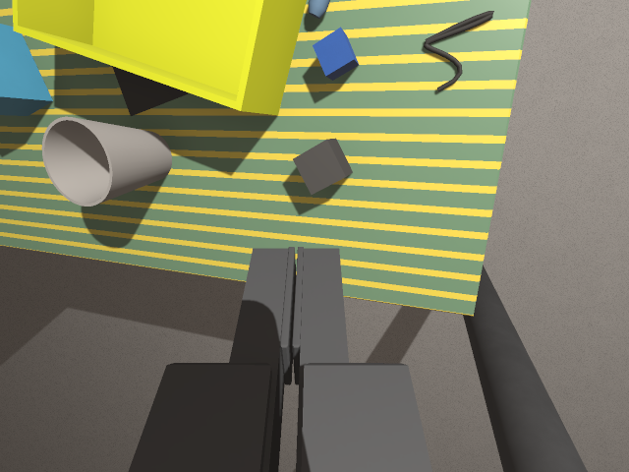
### For this image, is the block located at <335, 54> less than 40 cm away from the camera? True or false?
true

### How far is the surface at <11, 303> from me, looking through this camera? I need it in centimeters. Roughly is fine.
roughly 212 cm

### In this photo, does the cup located at <88, 162> lie less than 15 cm from the point the shot was taken from? True or false?
false

